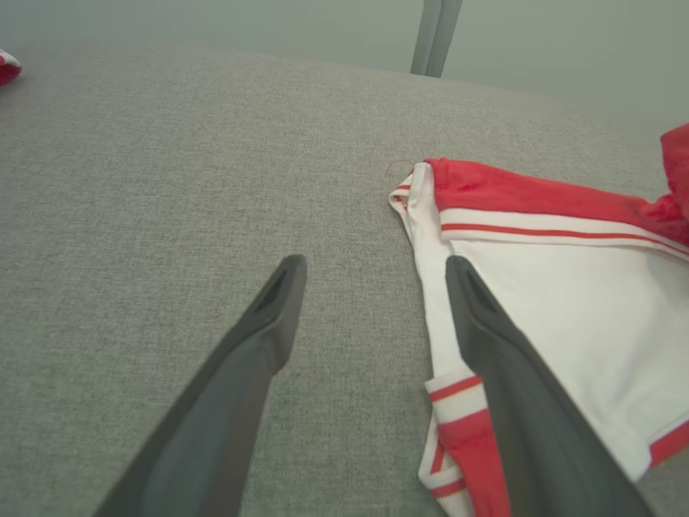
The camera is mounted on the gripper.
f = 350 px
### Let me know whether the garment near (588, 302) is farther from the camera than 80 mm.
yes

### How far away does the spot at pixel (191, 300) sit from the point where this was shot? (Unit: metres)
0.151 m

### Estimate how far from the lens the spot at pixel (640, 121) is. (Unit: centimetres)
35.6 cm

